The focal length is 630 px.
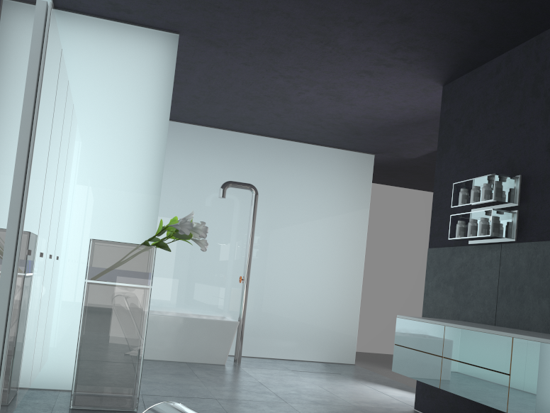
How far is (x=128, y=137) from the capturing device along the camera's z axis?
257 inches

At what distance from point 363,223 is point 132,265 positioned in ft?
20.6

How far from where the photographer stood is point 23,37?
2.57 metres

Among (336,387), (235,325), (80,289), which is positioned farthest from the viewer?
(235,325)

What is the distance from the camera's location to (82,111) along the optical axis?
644 cm

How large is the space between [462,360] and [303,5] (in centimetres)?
339

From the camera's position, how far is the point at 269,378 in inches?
327

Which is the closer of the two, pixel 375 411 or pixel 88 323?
pixel 88 323

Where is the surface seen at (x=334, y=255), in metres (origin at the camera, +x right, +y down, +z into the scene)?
(1.04, 0.87, 11.04)

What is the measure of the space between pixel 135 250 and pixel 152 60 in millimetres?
2154

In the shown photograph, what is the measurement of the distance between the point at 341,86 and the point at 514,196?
2894mm

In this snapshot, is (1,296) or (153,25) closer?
(1,296)

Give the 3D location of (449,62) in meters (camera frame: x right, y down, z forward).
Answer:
(1.85, -1.52, 6.75)

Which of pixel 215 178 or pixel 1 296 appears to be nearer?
pixel 1 296

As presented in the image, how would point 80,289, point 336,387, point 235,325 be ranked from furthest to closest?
point 235,325
point 336,387
point 80,289

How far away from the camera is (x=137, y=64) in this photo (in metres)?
6.62

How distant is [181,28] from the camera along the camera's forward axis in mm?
6653

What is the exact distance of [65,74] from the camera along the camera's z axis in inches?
172

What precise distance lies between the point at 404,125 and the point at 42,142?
669 cm

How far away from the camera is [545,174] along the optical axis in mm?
5471

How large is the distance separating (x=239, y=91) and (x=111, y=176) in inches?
107

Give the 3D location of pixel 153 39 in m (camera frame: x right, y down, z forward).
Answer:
(-1.27, -1.74, 6.69)

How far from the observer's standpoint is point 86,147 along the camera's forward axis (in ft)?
21.0
